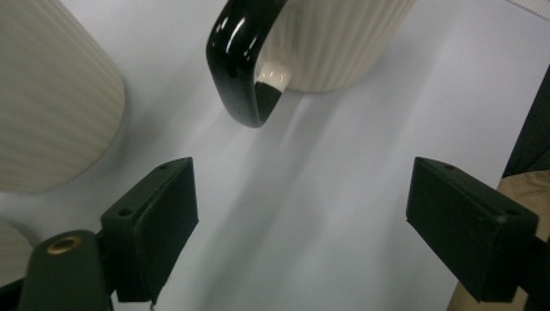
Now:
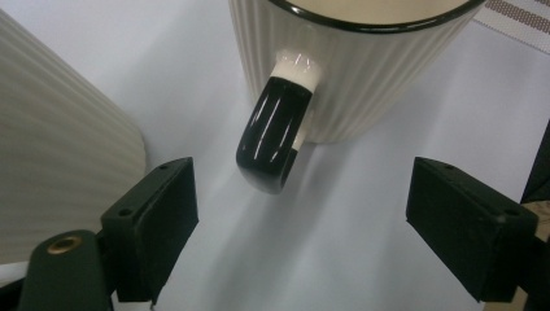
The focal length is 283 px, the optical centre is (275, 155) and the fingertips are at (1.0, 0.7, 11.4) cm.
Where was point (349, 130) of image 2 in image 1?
[336, 75]
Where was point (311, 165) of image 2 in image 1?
[297, 117]
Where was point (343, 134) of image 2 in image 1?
[329, 80]
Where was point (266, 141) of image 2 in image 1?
[236, 40]
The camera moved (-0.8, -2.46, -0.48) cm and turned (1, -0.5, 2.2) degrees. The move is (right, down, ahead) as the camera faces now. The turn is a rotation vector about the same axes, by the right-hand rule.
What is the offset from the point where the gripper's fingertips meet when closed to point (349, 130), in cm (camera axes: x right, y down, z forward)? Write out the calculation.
In image 1: (336, 75)
Lens distortion: small
Without the rotation = (336, 75) rotated by (-1, 0.5, -2.2) degrees = (335, 78)
Parallax in y = 78 − 130 = -52 px
Pixels from centre = 78 − 155 = -77 px
Depth = (focal length × move down − pixels from centre × move ahead) ÷ parallax = (283 × (-2.46) − (-77) × (-0.48)) ÷ (-52) = (-696.18 − 36.96) ÷ (-52) = -733.14 ÷ (-52) = 14.1 cm
Right of the camera = (x − centre x) × depth ÷ focal length = (349 − 275) × 14.1 ÷ 283 = 3.7 cm
Down from the camera = (y − centre y) × depth ÷ focal length = (130 − 155) × 14.1 ÷ 283 = -1.2 cm
From the fingertips = (right, down, depth) − fingertips = (3.7, -1.2, 14.1) − (1.0, 0.7, 11.4) = (2.7, -1.9, 2.7) cm
If I closed now, would that point be between the fingertips? no
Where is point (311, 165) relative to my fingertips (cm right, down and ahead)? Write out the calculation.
In image 1: (297, 117)
Lens distortion: small
Without the rotation = (297, 117) rotated by (-1, 0.5, -2.2) degrees = (298, 121)
Parallax in y = 121 − 165 = -44 px
Pixels from centre = 121 − 155 = -34 px
Depth = (focal length × move down − pixels from centre × move ahead) ÷ parallax = (283 × (-2.46) − (-34) × (-0.48)) ÷ (-44) = (-696.18 − 16.32) ÷ (-44) = -712.5 ÷ (-44) = 16.2 cm
Right of the camera = (x − centre x) × depth ÷ focal length = (311 − 275) × 16.2 ÷ 283 = 2.1 cm
Down from the camera = (y − centre y) × depth ÷ focal length = (165 − 155) × 16.2 ÷ 283 = 0.6 cm
From the fingertips = (right, down, depth) − fingertips = (2.1, 0.6, 16.2) − (1.0, 0.7, 11.4) = (1.1, -0.1, 4.8) cm
If I closed now, would that point be between the fingertips? no
